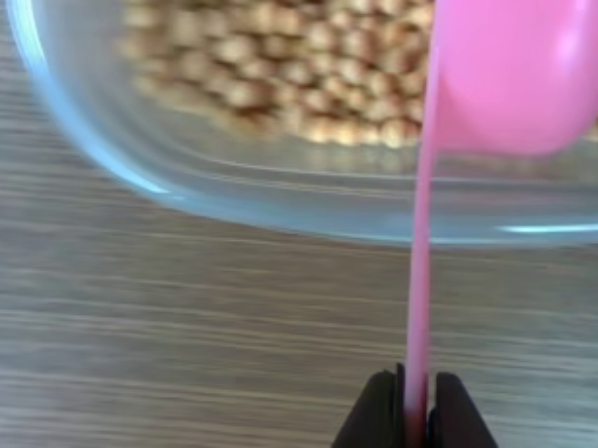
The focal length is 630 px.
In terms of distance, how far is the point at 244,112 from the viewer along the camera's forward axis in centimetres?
18.5

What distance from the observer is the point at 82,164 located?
195mm

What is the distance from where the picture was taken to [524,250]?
193 mm

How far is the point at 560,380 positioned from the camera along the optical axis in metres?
0.20

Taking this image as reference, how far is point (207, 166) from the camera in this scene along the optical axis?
19.1cm

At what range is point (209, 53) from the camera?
0.591ft

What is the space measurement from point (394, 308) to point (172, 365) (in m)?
0.07

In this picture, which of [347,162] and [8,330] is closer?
[347,162]

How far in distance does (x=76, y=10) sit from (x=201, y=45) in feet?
0.11

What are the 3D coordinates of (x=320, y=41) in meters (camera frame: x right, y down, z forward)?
(0.006, -0.051, 0.175)

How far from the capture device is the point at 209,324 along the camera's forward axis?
0.21 m

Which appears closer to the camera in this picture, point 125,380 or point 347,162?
point 347,162

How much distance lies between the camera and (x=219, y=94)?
184 mm

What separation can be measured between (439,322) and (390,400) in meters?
0.12

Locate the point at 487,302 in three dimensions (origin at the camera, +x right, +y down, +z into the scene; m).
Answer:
(0.061, 0.026, 0.198)

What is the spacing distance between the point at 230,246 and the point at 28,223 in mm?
58

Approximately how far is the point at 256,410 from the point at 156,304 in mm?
46

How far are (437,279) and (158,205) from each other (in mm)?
87

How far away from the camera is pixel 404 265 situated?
197mm

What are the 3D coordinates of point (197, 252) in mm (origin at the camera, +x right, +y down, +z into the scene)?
(-29, 8, 200)
